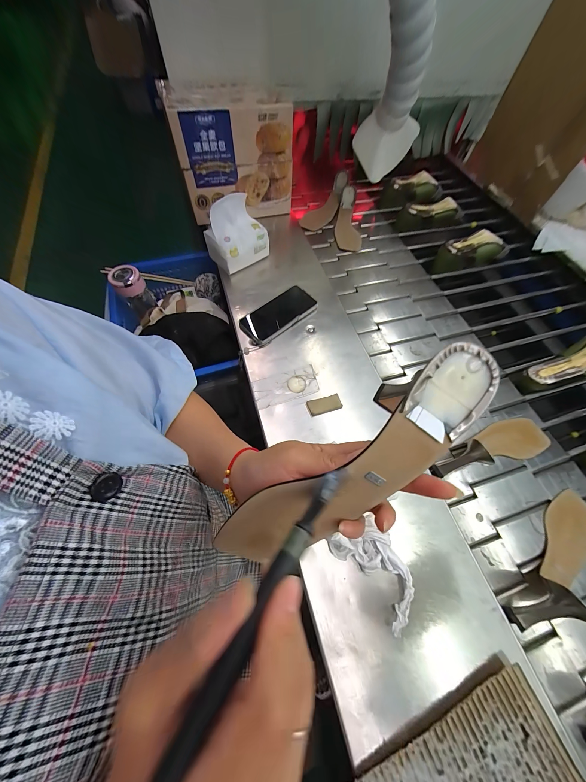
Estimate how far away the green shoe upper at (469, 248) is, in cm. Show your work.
Opposite edges: (432, 267), (505, 243)
True size ≈ 21.8 cm
Size in the image = √((505 - 432)² + (267 - 243)²) = 77 px
Focal length ≈ 250 px
Depth = focal length × true size / size in the image = 250 × 21.8 / 77 = 70.8 cm
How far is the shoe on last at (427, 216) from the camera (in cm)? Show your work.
Opposite edges: (394, 222), (460, 209)
True size ≈ 21.0 cm
Size in the image = √((460 - 394)² + (222 - 209)²) = 67 px
Depth = focal length × true size / size in the image = 250 × 21.0 / 67 = 78.4 cm
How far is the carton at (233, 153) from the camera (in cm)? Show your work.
Opposite edges: (206, 87), (206, 226)
True size ≈ 33.8 cm
Size in the image = 226 - 87 = 139 px
Depth = focal length × true size / size in the image = 250 × 33.8 / 139 = 60.8 cm
